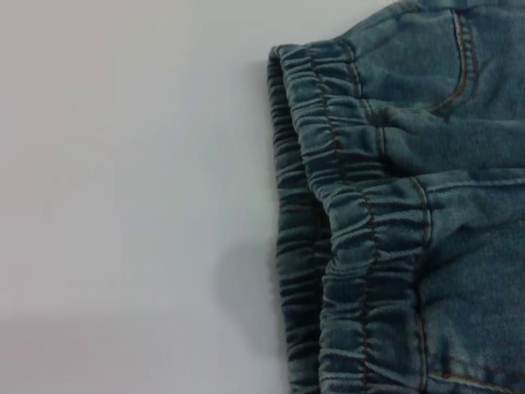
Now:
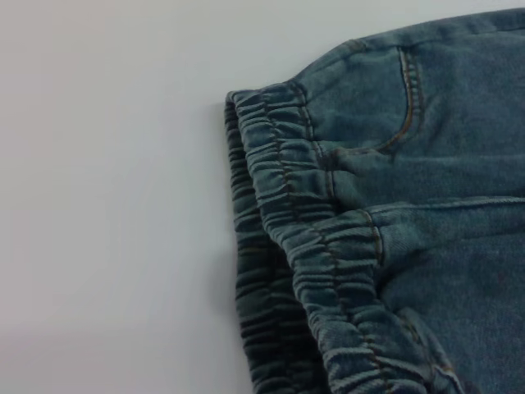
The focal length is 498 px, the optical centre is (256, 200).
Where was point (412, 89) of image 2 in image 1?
[466, 53]
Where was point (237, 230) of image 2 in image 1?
[280, 186]
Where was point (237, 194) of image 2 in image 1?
[280, 149]
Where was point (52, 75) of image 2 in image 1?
[90, 25]
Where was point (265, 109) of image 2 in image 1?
[311, 64]
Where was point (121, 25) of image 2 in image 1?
out of view
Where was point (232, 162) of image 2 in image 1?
[275, 118]
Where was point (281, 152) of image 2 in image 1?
[328, 108]
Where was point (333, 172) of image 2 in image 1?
[384, 129]
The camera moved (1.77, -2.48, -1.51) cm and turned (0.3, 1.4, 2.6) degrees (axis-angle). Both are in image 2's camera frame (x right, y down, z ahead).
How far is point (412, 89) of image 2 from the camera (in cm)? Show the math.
Same point in image 1: (466, 53)
Lens distortion: small
Without the rotation = (466, 53) rotated by (-0.3, -1.4, -2.6) degrees = (445, 48)
Shift in y = 48 − 89 = -41 px
Pixels from centre = 48 − 200 = -152 px
Depth = (focal length × move down − pixels from centre × move ahead) ÷ shift = (498 × (-2.48) − (-152) × (-1.51)) ÷ (-41) = (-1235.04 − 229.52) ÷ (-41) = -1464.56 ÷ (-41) = 35.7 cm
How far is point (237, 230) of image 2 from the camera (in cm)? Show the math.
Same point in image 1: (280, 186)
Lens distortion: small
Without the rotation = (280, 186) rotated by (-0.3, -1.4, -2.6) degrees = (267, 188)
Shift in y = 188 − 230 = -42 px
Pixels from centre = 188 − 200 = -12 px
Depth = (focal length × move down − pixels from centre × move ahead) ÷ shift = (498 × (-2.48) − (-12) × (-1.51)) ÷ (-42) = (-1235.04 − 18.12) ÷ (-42) = -1253.16 ÷ (-42) = 29.8 cm
